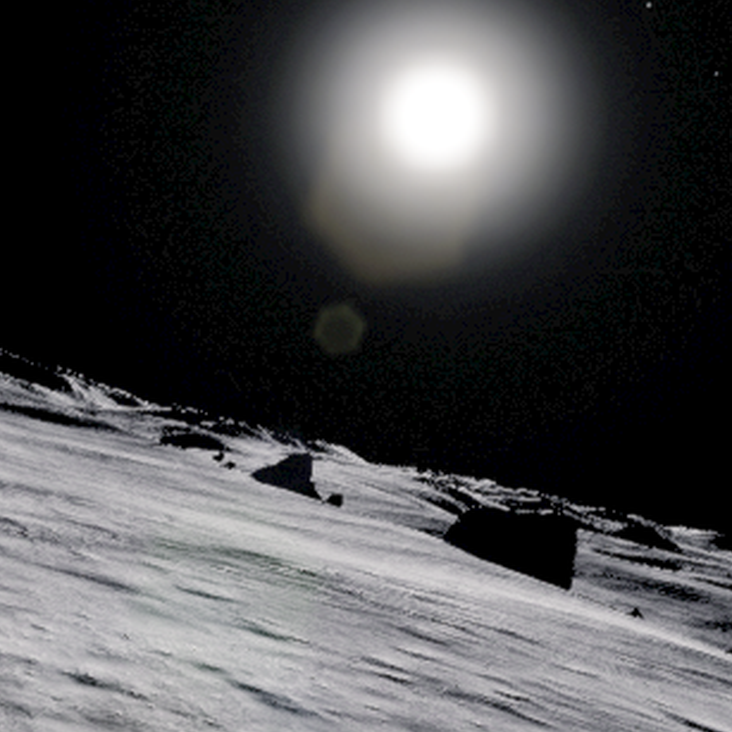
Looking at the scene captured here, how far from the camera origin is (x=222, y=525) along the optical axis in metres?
34.9

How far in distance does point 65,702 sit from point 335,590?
1310 centimetres

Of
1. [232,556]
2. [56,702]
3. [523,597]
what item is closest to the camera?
[56,702]

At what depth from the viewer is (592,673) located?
16934 millimetres

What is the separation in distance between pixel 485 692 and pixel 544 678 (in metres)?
3.06

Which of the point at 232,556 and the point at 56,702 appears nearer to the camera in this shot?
the point at 56,702

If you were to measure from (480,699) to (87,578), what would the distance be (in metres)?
7.20

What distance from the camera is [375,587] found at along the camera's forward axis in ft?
74.5

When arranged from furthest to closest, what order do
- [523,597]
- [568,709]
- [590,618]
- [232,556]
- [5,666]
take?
[523,597] → [590,618] → [232,556] → [568,709] → [5,666]

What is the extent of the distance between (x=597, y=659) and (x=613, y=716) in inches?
265

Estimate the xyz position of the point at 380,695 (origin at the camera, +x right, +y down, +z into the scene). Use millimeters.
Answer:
(172, 4573, 10346)

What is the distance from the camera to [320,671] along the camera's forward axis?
1076 centimetres

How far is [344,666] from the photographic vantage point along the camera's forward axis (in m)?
11.4

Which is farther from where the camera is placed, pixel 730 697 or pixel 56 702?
pixel 730 697

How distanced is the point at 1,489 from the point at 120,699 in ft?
79.2

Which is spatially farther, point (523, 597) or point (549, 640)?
point (523, 597)

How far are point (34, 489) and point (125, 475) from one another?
2703cm

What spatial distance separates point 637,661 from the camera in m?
21.0

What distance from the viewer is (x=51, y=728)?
6.45 meters

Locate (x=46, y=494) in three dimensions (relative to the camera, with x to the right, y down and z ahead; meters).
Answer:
(-13.62, 5.66, 31.36)

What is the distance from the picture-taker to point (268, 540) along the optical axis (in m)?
31.8

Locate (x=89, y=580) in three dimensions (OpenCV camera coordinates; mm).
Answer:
(-5011, 3952, 13326)

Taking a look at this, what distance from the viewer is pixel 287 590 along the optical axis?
17882 mm
